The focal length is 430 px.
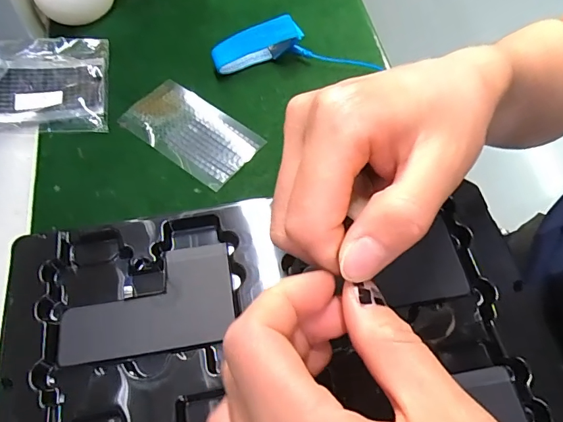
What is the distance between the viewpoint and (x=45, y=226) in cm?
30.4

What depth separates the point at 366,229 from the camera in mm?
146

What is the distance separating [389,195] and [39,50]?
34.5 centimetres

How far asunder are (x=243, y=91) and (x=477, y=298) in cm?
23.8

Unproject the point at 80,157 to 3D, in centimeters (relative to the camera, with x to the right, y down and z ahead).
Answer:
(-15.3, -4.1, 32.9)

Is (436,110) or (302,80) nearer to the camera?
(436,110)

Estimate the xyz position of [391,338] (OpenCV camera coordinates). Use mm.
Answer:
(34, 39, 133)

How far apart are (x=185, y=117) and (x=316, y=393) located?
28.0 centimetres

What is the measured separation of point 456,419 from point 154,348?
0.167 metres

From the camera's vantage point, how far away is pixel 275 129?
0.340m

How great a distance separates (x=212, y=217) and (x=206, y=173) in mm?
69

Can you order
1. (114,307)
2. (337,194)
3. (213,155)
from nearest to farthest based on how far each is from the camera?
(337,194) < (114,307) < (213,155)

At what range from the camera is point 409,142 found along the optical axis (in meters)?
0.157

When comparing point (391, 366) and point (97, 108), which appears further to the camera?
point (97, 108)

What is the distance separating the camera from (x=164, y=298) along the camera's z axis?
0.809ft

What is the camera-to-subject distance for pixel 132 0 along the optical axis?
39.6 cm

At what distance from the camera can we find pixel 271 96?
0.350 meters

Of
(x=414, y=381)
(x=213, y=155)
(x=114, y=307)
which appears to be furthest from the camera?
(x=213, y=155)

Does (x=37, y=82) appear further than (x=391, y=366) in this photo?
Yes

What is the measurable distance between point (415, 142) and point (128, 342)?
181mm

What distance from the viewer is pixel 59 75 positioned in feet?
1.170

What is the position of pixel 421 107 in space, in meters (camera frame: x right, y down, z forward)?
(0.051, -0.038, 0.157)

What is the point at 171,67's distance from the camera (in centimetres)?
36.9
